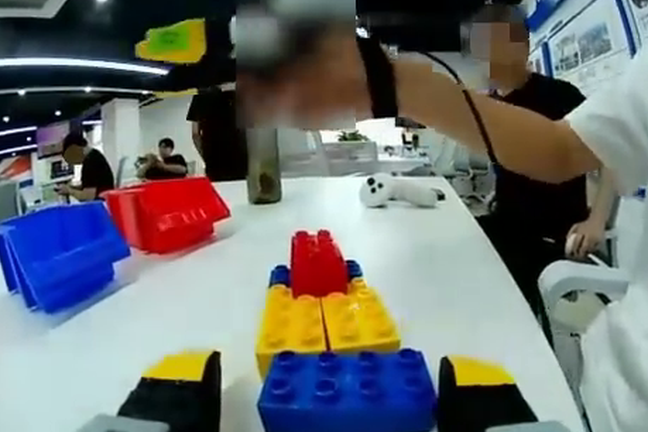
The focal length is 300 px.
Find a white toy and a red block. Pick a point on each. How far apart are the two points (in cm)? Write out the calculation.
White toy: at (398, 192), depth ≈ 48.9 cm
Red block: at (318, 263), depth ≈ 16.6 cm
Gap across the image ≈ 15.3 cm
Depth gap = 48.9 − 16.6 = 32.3 cm
Straight-line distance = √(gap across the image² + depth gap²) = √(15.3² + 32.3²) = 35.7 cm
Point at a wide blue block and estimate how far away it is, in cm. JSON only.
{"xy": [346, 393], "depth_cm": 9.6}
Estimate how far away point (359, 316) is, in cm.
14.4
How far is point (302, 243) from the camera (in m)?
0.197
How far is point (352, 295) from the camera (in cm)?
16.5
